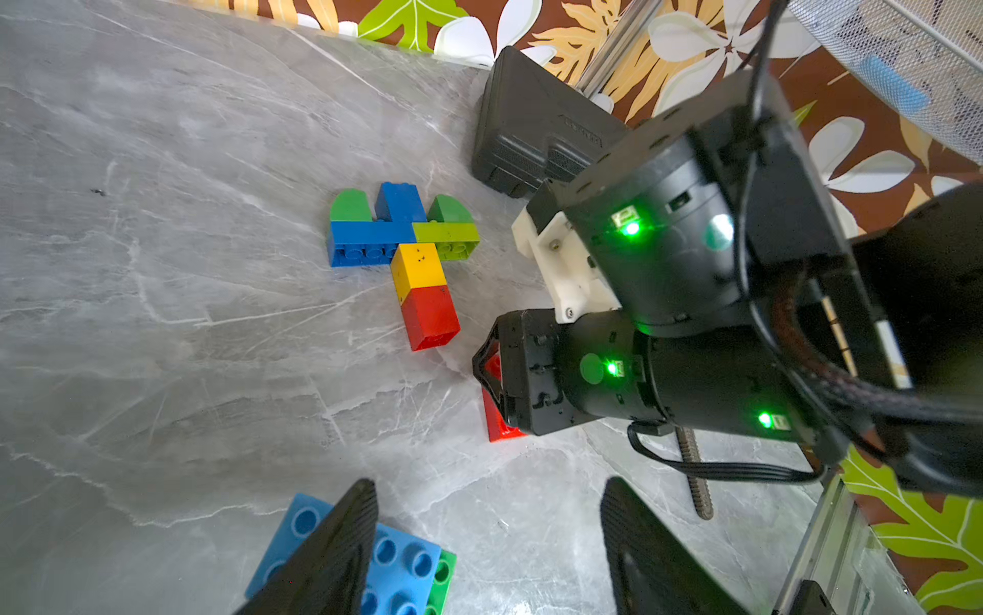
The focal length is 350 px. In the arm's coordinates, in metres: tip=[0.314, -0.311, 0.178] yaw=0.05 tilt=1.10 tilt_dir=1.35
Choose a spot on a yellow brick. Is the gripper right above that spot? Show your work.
Yellow brick: pixel (418, 272)
Spot straight below the gripper: (368, 520)
Error right in the picture ≈ 0.003 m
Error up in the picture ≈ 0.159 m
Picture right, in the arm's axes = (cos(yaw), sin(yaw)) = (cos(0.05), sin(0.05)) = (0.999, 0.050)
Picture up, in the arm's axes = (-sin(yaw), cos(yaw)) = (-0.050, 0.999)
Move = error right × picture right + error up × picture up = 0.003 × (0.999, 0.050) + 0.159 × (-0.050, 0.999) = (-0.005, 0.159) m
New position = tip + move = (0.314, -0.311) + (-0.005, 0.159) = (0.309, -0.152) m
Length of the move = √((-0.005)² + 0.159²) = 0.159 m
Lined up (within 0.02 m)? 0.159 ≥ 0.02, so no
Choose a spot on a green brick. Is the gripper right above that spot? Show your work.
Green brick: pixel (349, 208)
Spot straight below the gripper: (368, 520)
Error right in the picture ≈ -0.056 m
Error up in the picture ≈ 0.196 m
Picture right, in the arm's axes = (cos(yaw), sin(yaw)) = (cos(0.05), sin(0.05)) = (0.999, 0.050)
Picture up, in the arm's axes = (-sin(yaw), cos(yaw)) = (-0.050, 0.999)
Move = error right × picture right + error up × picture up = -0.056 × (0.999, 0.050) + 0.196 × (-0.050, 0.999) = (-0.066, 0.193) m
New position = tip + move = (0.314, -0.311) + (-0.066, 0.193) = (0.248, -0.118) m
Length of the move = √((-0.066)² + 0.193²) = 0.204 m
Lined up (within 0.02 m)? 0.204 ≥ 0.02, so no
